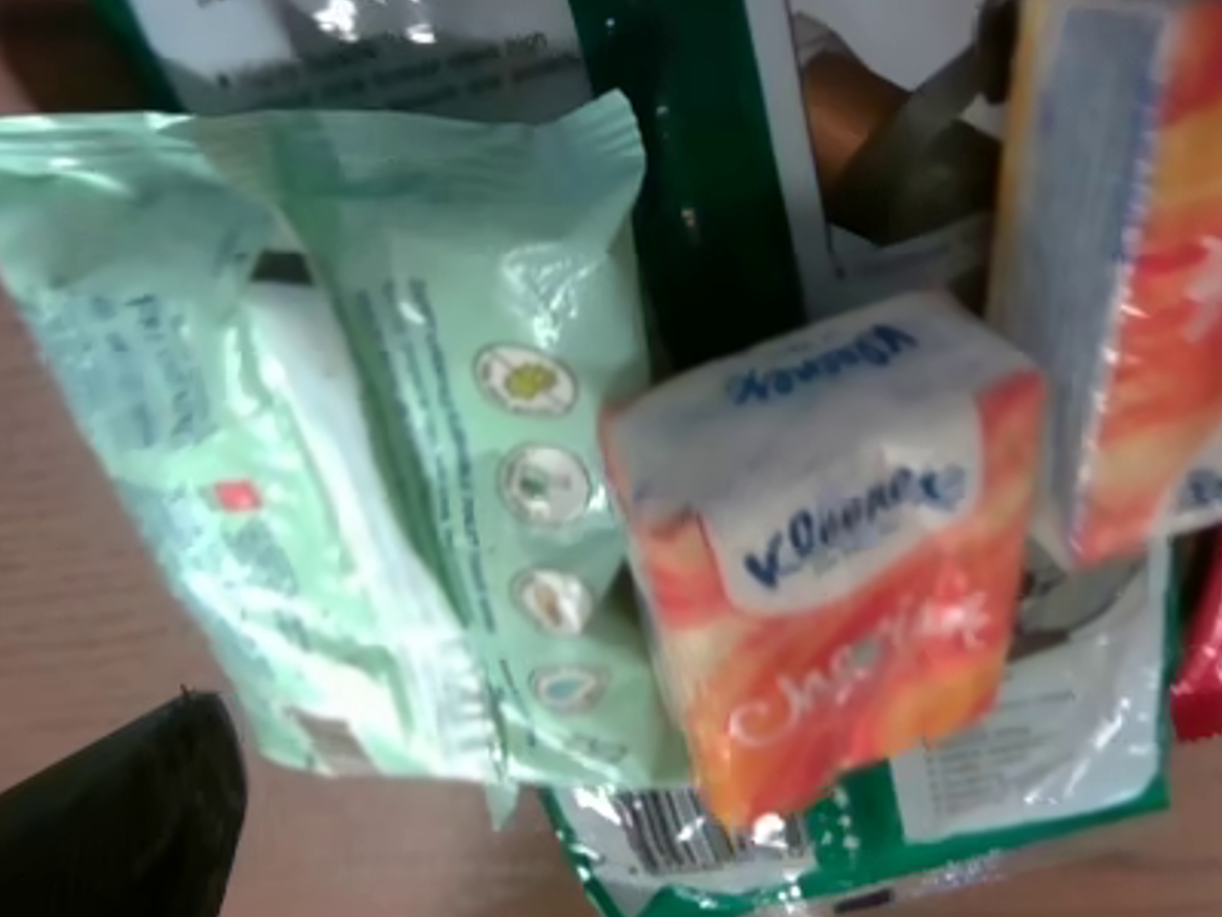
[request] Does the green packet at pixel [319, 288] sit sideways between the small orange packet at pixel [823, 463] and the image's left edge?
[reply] yes
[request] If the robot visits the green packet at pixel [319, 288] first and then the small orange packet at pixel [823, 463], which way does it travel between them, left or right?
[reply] right
